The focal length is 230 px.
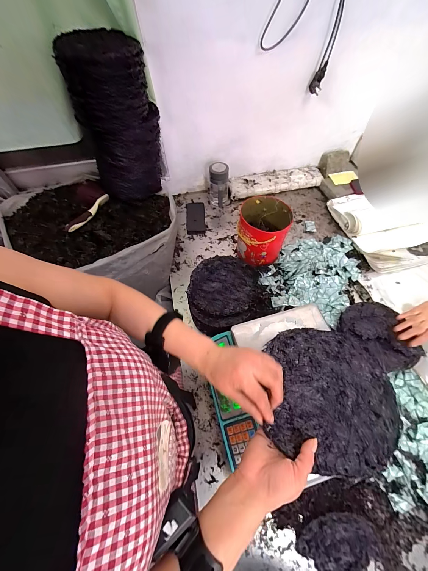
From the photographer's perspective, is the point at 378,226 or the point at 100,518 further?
the point at 378,226

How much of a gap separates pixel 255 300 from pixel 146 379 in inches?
18.65

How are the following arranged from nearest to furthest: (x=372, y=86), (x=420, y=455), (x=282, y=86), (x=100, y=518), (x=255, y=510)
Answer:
(x=100, y=518), (x=255, y=510), (x=420, y=455), (x=282, y=86), (x=372, y=86)

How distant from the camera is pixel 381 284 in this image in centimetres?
79.1

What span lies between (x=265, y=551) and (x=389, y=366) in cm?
51.5

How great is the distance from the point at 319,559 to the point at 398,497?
22.1 cm

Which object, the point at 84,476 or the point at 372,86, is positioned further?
the point at 372,86

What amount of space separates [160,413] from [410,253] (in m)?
0.976

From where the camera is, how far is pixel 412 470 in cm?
53.7

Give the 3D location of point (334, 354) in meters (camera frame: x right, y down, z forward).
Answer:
(0.199, 0.114, 0.386)

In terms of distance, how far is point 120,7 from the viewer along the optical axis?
0.556 metres

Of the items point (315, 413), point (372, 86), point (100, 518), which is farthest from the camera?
point (372, 86)

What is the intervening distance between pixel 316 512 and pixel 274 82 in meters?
1.191

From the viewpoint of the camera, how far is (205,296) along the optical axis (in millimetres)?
693

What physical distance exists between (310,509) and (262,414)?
407mm

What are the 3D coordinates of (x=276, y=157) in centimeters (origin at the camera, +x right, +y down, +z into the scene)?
(26.7, -54.9, 100.1)

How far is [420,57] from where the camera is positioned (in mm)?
820

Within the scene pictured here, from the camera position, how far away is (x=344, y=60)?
760 millimetres

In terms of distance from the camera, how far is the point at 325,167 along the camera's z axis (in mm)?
1035

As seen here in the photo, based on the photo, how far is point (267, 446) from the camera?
0.328m

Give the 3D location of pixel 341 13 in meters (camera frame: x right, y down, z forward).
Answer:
(0.361, -0.765, 0.659)

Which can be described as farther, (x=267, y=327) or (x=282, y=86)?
(x=282, y=86)

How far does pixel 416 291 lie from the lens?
2.623 feet
